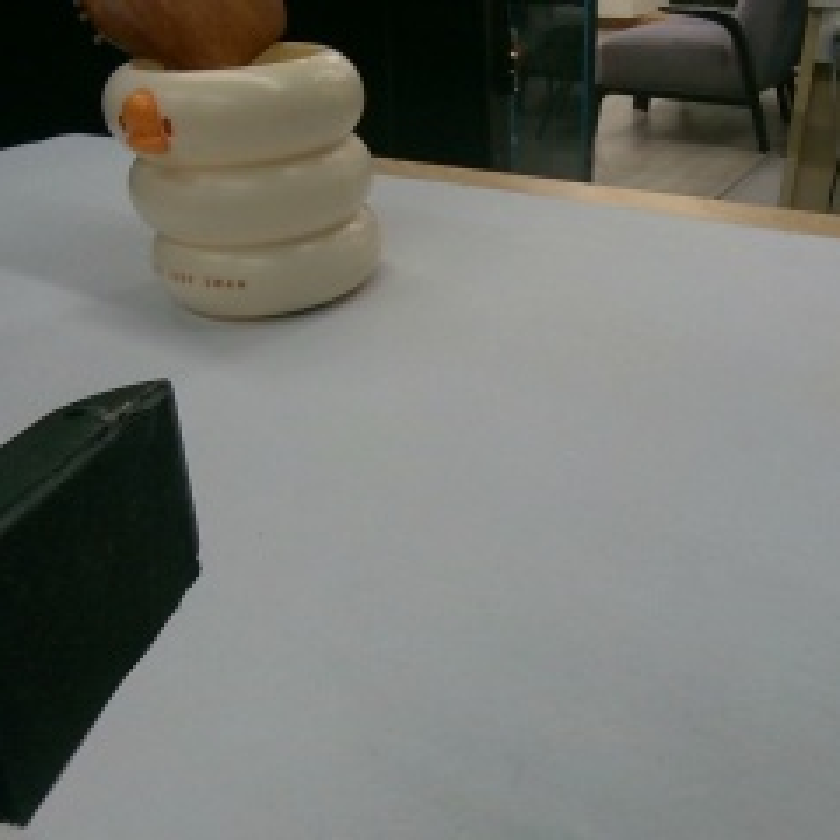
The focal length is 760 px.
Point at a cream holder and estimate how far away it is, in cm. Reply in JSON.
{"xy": [250, 180], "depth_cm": 29.6}
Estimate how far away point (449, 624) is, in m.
0.185
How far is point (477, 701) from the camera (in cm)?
16.6
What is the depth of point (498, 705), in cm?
16.6
